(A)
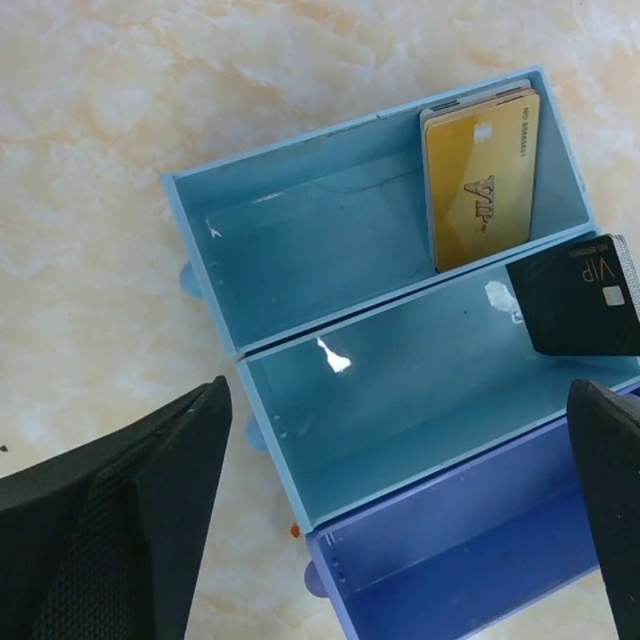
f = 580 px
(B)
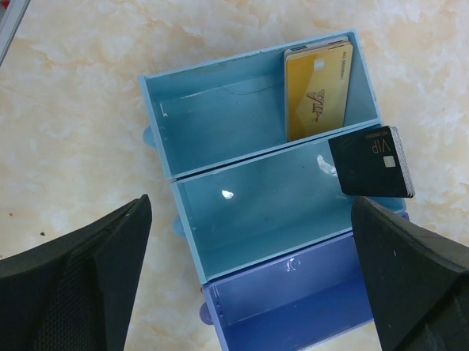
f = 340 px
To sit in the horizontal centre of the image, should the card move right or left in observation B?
left
